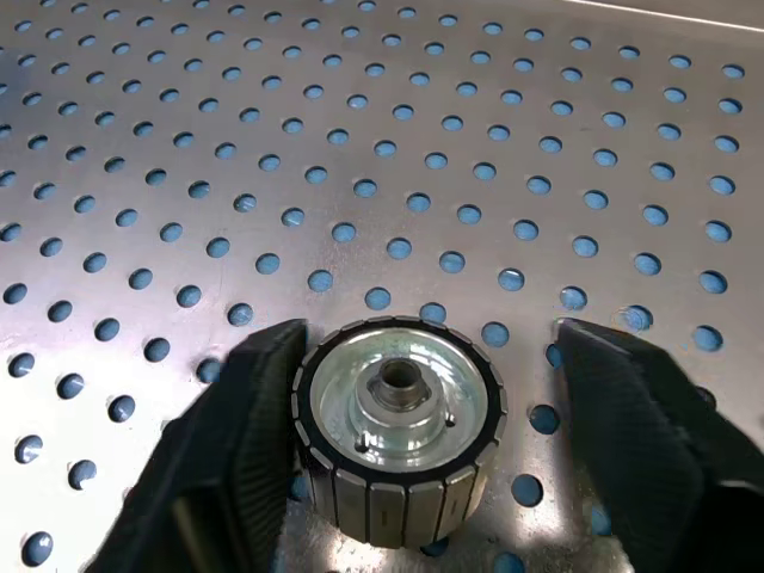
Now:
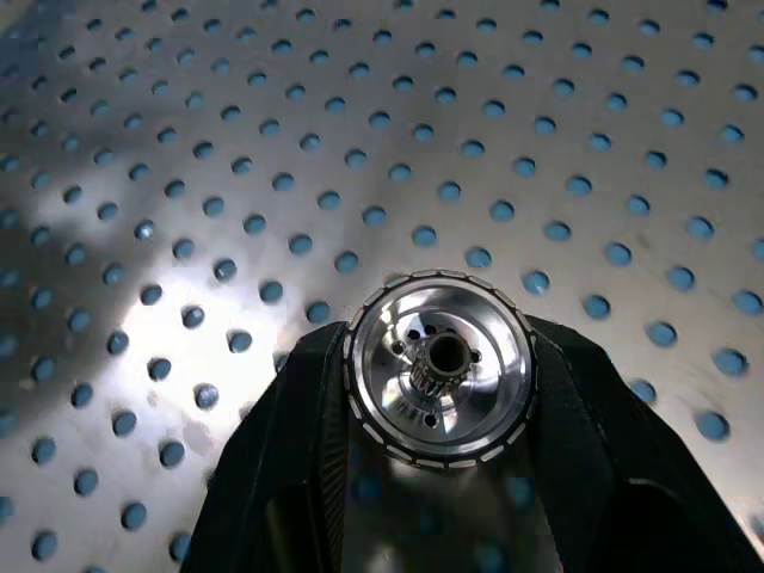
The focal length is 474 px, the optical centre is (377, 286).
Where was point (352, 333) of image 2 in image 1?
on the gripper
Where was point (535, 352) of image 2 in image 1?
on the gripper
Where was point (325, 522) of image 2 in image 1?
on the gripper
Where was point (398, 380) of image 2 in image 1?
moved
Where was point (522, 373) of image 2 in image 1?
moved
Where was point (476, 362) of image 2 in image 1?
moved
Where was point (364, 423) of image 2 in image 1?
on the gripper
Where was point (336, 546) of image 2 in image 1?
on the gripper
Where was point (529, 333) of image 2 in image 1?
on the gripper
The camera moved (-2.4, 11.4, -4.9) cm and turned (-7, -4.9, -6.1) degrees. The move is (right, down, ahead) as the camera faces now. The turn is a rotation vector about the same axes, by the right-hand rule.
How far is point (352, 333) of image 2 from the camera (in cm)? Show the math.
Same point in image 1: it moves with the camera, so can't triangulate
Depth: about 9.2 cm
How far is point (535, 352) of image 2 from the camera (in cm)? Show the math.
Same point in image 1: it moves with the camera, so can't triangulate
Depth: about 8.8 cm
